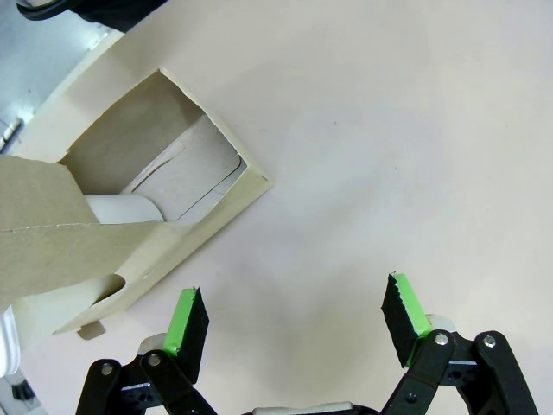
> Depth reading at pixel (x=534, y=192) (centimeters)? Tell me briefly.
Approximately 20.9 cm.
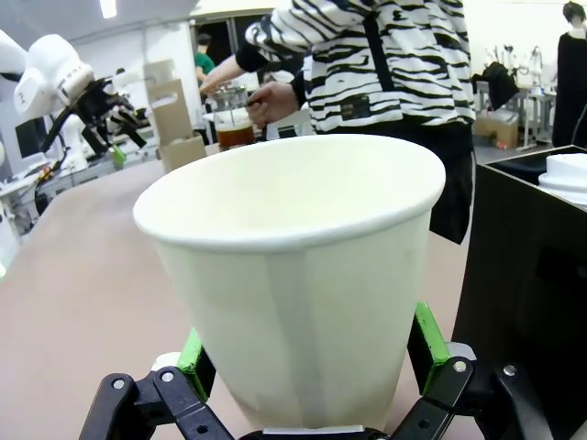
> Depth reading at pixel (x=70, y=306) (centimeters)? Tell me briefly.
Approximately 32.4 cm.
